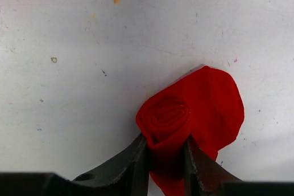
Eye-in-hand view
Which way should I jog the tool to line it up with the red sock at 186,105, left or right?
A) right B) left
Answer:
A
